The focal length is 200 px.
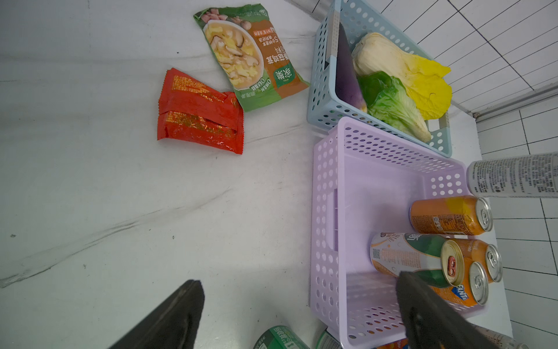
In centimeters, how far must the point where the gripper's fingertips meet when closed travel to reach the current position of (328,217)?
16.3

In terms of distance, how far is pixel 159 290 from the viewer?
0.669 ft

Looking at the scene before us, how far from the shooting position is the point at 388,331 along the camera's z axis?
25.0cm

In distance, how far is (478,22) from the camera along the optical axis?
16.19 inches

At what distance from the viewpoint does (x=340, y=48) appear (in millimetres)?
324

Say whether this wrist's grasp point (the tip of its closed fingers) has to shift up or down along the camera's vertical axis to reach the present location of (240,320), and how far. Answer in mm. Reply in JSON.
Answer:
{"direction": "down", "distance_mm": 114}

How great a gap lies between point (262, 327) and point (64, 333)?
0.19 m

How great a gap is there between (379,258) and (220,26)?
40.7 cm

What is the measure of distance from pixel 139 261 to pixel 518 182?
0.47 m

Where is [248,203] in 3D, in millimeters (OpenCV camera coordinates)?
(-50, 36, 264)

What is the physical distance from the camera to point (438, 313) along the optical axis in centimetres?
7.3

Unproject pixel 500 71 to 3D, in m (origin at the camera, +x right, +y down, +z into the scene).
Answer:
(0.575, -0.261, 0.524)

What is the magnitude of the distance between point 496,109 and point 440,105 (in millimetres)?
487

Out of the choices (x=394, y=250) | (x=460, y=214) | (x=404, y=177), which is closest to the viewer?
(x=394, y=250)

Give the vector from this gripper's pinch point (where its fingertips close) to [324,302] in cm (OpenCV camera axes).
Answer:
(4.8, 9.6, 14.6)

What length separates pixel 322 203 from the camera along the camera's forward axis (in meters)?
0.28

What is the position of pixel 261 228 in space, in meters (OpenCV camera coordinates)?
(-0.032, 0.068, 0.267)

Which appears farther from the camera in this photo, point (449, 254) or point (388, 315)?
point (388, 315)

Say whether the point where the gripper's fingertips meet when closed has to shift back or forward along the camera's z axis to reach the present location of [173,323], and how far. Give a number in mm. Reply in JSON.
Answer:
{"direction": "back", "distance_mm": 28}

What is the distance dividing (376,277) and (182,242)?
0.32m

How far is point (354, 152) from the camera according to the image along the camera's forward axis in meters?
0.35

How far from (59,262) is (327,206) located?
273mm

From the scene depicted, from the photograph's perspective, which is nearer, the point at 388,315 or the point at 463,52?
the point at 388,315

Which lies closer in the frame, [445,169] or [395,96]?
[395,96]

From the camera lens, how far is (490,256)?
0.31m

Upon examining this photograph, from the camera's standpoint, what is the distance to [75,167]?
190mm

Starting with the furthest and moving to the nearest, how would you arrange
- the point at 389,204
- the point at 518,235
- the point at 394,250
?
1. the point at 518,235
2. the point at 389,204
3. the point at 394,250
